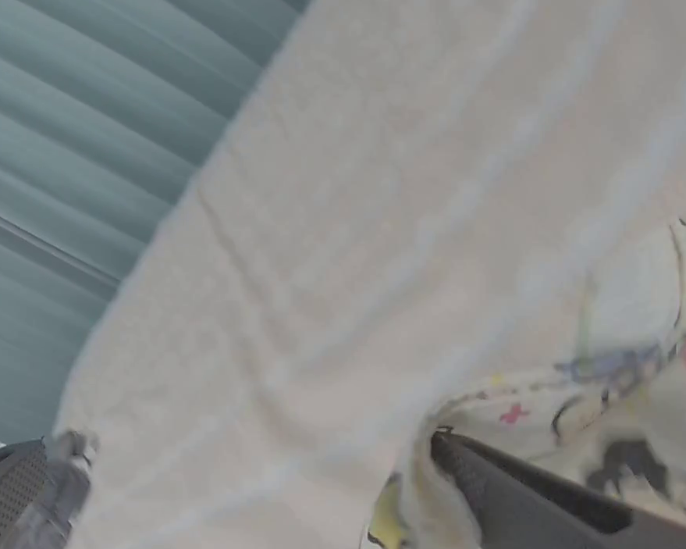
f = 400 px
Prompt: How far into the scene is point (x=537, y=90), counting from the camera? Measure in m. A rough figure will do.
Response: Close to 0.23 metres.

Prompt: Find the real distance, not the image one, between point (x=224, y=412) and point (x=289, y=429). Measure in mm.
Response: They're about 99 millimetres apart.

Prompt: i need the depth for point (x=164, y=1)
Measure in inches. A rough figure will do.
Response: I'd estimate 37 inches.

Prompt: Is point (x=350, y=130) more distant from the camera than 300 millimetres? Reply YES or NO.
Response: YES

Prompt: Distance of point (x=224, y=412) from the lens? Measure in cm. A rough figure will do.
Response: It's 34 centimetres away.

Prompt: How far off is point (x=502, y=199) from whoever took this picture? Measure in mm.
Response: That's 221 millimetres.

